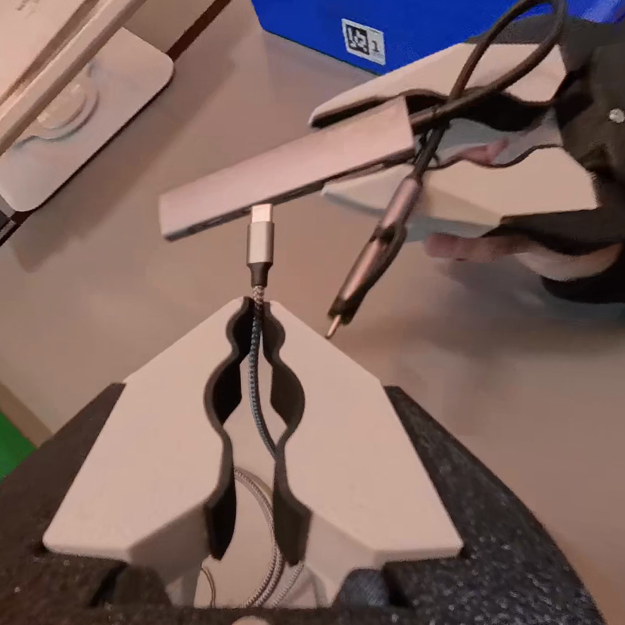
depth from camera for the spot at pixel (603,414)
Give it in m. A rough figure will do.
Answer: Approximately 0.27 metres.
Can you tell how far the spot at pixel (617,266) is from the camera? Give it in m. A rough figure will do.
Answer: 0.25 metres or so.
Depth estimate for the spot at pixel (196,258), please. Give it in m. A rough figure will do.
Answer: 0.36 metres from the camera.
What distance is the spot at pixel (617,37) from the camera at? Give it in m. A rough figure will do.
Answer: Depth: 0.20 metres.
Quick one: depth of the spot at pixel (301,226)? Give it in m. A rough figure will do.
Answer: 0.36 metres from the camera.
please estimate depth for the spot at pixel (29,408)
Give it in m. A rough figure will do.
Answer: Its depth is about 0.33 metres.
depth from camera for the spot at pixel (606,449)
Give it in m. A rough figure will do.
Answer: That's 0.27 metres.
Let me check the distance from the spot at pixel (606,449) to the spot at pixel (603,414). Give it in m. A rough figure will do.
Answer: I get 0.02 metres.
